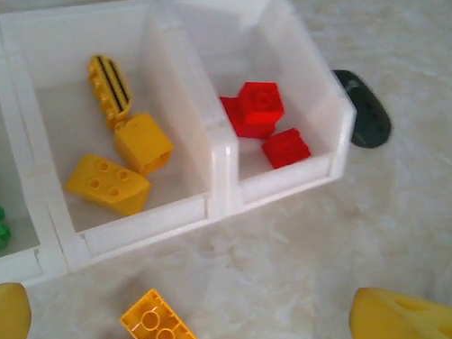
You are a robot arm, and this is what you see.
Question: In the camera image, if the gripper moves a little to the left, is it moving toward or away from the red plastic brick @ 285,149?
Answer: Away from.

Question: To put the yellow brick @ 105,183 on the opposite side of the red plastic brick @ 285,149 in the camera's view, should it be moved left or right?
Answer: Right.

